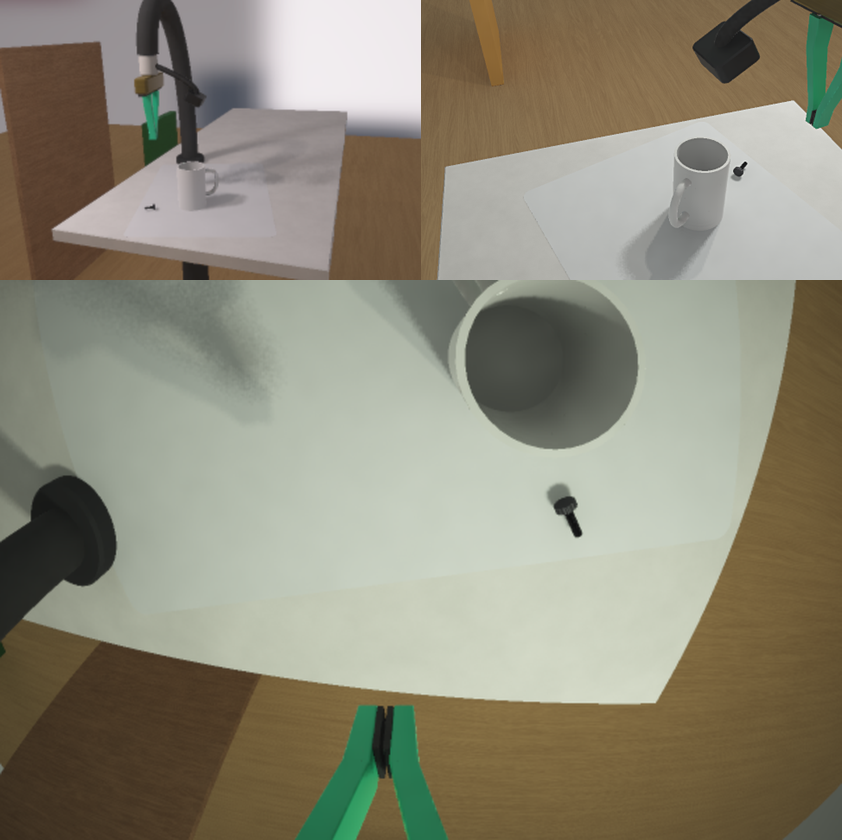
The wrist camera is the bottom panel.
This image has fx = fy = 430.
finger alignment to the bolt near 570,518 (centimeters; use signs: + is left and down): -9.8, -1.7
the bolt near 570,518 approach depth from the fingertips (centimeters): 13.7
